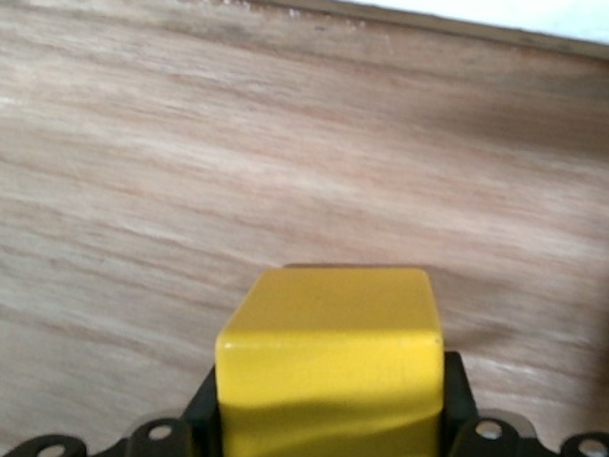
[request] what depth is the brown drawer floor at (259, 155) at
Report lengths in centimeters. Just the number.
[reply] 17.1
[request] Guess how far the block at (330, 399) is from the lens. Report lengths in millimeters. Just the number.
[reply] 128
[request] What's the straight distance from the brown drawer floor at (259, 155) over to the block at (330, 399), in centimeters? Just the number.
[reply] 7.5
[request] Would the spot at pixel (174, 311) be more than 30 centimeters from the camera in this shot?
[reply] No.
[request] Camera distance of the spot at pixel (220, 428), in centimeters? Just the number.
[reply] 13.7
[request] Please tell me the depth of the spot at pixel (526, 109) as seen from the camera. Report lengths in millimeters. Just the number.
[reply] 153
